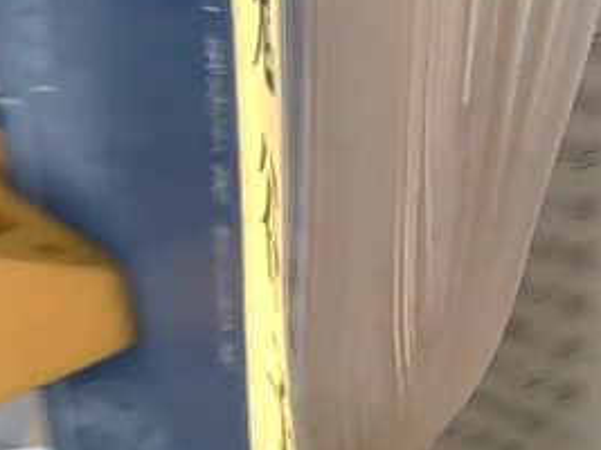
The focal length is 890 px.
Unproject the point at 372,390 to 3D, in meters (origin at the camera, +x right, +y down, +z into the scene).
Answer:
(0.006, 0.014, 0.077)

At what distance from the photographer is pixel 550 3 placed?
0.078 m

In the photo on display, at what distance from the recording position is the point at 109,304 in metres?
0.156

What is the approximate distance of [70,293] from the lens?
0.154 m

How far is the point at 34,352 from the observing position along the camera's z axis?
0.513 feet

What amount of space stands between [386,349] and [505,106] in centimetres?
2.4

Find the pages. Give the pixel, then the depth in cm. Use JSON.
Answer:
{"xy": [478, 21], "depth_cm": 7.4}

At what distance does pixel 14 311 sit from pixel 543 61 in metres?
0.107

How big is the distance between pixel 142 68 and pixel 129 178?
0.065 feet

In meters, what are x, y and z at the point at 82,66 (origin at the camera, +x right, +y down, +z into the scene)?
(-0.035, -0.026, 0.145)

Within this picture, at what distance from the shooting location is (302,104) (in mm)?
70

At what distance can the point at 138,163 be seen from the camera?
14.7cm

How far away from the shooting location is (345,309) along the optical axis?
0.075 meters

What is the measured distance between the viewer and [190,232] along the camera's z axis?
146mm
